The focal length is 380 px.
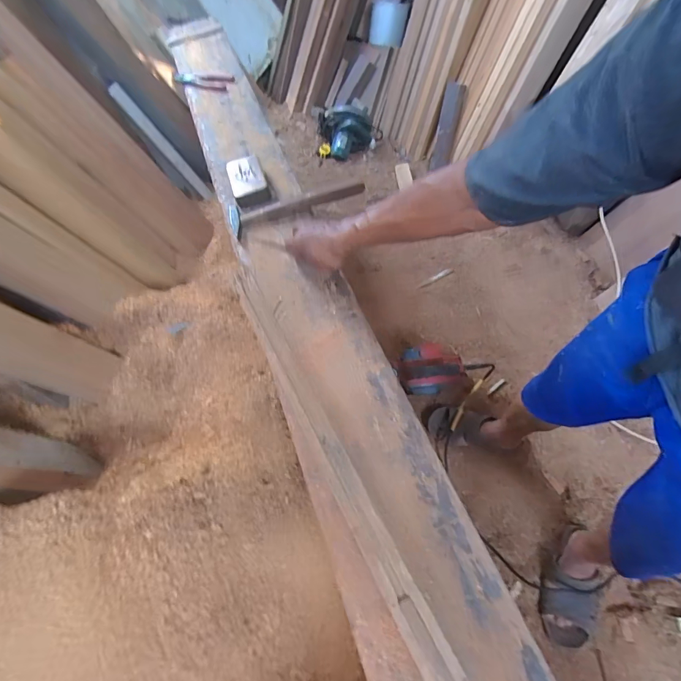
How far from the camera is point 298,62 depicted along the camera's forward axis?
2022 mm

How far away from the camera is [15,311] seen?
70.3cm

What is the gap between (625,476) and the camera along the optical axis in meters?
1.04

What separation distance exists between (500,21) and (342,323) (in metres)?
1.47

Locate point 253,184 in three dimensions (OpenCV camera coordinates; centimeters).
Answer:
(-17.9, -32.2, 78.2)

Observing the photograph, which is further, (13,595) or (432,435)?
(432,435)

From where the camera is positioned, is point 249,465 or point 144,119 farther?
point 144,119

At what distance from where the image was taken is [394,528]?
1.531ft

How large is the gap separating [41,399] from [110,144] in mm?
728

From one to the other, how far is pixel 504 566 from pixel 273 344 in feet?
2.97

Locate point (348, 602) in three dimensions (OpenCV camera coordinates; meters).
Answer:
(0.009, 0.299, 0.434)

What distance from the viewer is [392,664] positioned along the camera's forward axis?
0.40m

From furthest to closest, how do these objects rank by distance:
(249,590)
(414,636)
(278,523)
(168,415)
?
1. (168,415)
2. (278,523)
3. (249,590)
4. (414,636)

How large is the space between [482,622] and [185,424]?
0.61 meters

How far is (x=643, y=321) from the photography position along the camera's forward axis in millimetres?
529

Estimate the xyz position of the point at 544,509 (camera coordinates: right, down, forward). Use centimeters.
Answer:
(56.1, 46.5, 104.5)

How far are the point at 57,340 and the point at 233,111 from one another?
70.8 cm

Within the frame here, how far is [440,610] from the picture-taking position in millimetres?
418

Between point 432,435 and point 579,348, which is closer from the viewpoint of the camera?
point 579,348

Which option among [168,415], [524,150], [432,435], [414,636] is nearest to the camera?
[524,150]

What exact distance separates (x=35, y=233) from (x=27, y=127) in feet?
0.96

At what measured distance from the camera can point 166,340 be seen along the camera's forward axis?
877 millimetres

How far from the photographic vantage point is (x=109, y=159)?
1.08 meters
